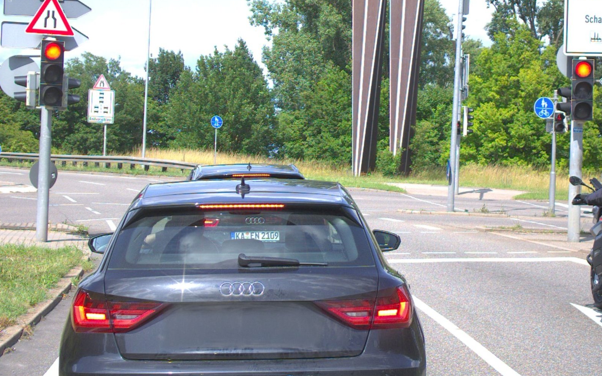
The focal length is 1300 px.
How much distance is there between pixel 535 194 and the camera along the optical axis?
4946 centimetres

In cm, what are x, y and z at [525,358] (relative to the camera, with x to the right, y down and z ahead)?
(171, 130, 994)

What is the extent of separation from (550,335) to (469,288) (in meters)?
3.79

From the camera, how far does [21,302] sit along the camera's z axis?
12.3m

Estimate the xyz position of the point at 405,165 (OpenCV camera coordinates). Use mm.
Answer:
(5071, -1085, 62992)

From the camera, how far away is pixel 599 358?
10.3m

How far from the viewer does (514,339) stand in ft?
36.1

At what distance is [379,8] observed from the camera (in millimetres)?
64755

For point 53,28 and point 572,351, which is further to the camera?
point 53,28

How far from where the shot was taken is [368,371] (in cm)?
580

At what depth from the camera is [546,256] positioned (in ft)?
64.9

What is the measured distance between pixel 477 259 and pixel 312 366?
45.0ft

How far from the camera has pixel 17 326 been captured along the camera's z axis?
36.6ft

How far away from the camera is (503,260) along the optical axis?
746 inches

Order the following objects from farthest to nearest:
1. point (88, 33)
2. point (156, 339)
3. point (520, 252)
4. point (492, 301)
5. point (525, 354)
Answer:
point (88, 33)
point (520, 252)
point (492, 301)
point (525, 354)
point (156, 339)

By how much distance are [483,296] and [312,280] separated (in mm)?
8662

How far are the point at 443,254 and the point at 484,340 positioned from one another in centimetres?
879

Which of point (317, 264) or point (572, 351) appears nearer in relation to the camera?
point (317, 264)

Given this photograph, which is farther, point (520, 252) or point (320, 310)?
point (520, 252)

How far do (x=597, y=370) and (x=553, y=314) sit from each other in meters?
3.21

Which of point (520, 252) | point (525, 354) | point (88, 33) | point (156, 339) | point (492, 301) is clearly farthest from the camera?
point (88, 33)

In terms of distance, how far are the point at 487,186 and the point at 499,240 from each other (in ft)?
104

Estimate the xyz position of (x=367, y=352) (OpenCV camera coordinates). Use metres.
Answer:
(0.30, 0.73, 5.78)
